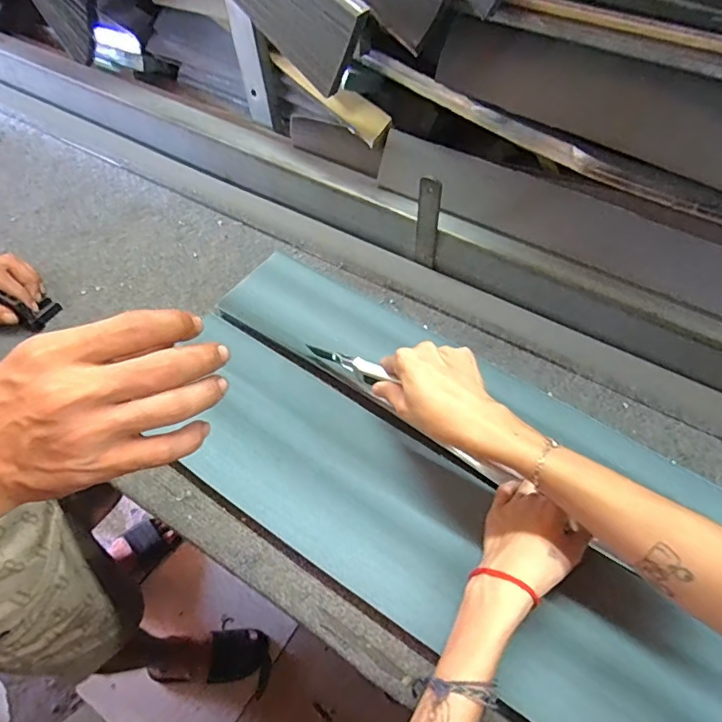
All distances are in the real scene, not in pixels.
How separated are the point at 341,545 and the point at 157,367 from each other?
24.2cm

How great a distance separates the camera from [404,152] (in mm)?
579

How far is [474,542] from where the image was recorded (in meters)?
0.423

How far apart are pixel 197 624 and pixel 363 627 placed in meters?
1.109

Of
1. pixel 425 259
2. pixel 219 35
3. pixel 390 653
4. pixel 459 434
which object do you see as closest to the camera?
pixel 459 434

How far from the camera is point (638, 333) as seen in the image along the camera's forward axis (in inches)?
20.16

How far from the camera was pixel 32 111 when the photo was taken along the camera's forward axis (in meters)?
0.886

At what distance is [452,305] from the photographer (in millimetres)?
590

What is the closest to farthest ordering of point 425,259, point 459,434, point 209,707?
1. point 459,434
2. point 425,259
3. point 209,707

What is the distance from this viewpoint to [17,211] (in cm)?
73.0

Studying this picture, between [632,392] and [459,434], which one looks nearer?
[459,434]

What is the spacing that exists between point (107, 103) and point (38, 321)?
0.394 meters

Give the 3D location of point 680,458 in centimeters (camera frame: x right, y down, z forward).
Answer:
(32.3, 9.9, 49.4)

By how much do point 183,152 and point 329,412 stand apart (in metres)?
0.518

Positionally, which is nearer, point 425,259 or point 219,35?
point 425,259

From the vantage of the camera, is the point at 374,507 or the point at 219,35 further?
the point at 219,35

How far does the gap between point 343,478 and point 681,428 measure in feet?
1.162

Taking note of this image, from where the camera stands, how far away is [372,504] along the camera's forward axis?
444mm

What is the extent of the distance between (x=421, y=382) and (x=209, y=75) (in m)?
0.660

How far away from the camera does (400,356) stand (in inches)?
15.60

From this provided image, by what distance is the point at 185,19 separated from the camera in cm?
71.9

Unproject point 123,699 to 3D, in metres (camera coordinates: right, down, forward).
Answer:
(-0.583, 0.830, 1.200)

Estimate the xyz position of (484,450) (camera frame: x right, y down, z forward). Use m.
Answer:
(0.088, 0.064, 0.350)
